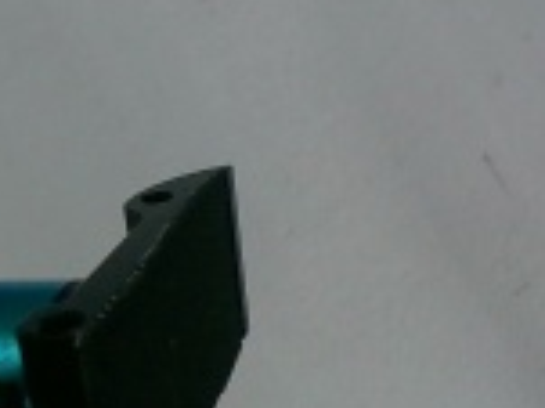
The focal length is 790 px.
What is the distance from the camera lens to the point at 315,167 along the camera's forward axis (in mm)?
269

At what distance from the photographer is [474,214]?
257 millimetres

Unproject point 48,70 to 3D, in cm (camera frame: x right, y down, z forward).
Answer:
(-7.4, -4.6, 29.0)

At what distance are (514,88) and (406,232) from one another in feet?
0.203

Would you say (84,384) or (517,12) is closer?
(84,384)

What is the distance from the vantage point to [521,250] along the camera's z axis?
25.3 cm

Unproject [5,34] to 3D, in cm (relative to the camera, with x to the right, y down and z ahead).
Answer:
(-9.0, -5.9, 29.4)

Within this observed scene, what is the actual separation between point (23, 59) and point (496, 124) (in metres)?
0.164

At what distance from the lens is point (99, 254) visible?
280 millimetres

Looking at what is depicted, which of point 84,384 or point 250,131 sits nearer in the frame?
point 84,384

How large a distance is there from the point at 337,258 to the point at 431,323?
38mm

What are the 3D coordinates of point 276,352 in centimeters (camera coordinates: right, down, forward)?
(0.2, 4.8, 26.6)

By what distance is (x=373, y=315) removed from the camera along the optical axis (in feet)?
0.856

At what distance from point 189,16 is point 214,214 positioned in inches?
7.73

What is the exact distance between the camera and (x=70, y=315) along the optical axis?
73 millimetres

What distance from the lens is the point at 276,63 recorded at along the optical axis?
0.901 feet

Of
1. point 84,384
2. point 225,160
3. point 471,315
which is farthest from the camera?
point 225,160

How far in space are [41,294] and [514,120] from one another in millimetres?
203

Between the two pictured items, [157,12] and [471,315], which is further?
[157,12]

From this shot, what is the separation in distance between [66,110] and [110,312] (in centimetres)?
22.5

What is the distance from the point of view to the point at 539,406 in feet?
0.813

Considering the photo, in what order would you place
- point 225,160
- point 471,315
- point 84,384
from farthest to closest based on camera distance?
point 225,160 → point 471,315 → point 84,384

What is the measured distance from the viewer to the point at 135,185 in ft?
0.920
